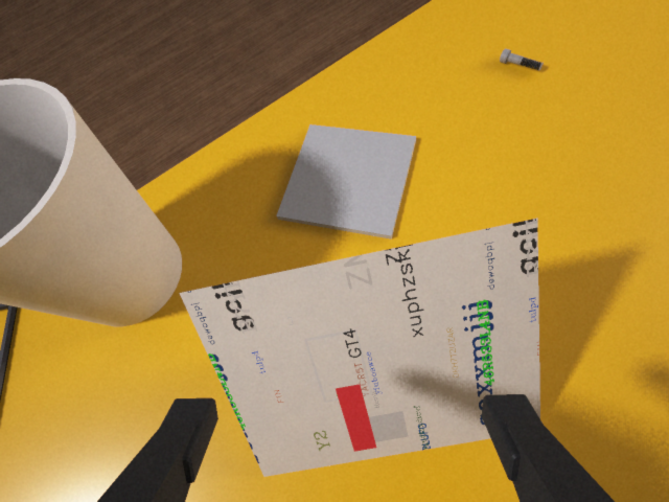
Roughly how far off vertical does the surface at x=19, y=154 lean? Around 7 deg.
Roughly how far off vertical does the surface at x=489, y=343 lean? Around 37 deg.
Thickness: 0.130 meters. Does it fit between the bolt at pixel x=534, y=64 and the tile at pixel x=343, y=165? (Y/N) N.
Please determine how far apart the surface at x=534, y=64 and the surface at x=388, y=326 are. Around 0.195 meters.
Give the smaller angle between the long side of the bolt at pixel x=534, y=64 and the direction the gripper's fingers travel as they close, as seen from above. Around 34 deg.
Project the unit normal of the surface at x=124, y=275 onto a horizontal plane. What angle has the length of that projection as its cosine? Around 7 deg.
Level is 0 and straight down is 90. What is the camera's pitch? Around 63 deg.
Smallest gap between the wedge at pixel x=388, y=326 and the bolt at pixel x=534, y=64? Around 0.144 meters.
